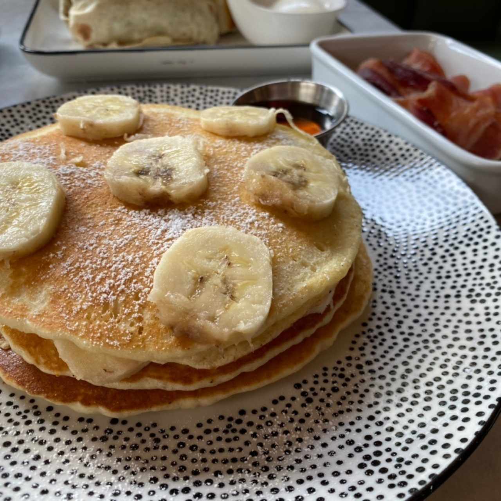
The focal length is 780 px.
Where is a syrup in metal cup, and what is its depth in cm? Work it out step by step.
Position in the image: (301, 104)
Edge pixels: (243, 91), (345, 115)
Size in pixels = √((345 - 243)² + (115 - 91)²) = 105 px
Physical size ≈ 5.3 cm
Depth = focal length · physical size / size in pixels = 780 · 5.3 / 105 = 39.4 cm
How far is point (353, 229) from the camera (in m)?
0.296
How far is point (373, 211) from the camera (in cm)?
35.0
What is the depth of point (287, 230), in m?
0.289
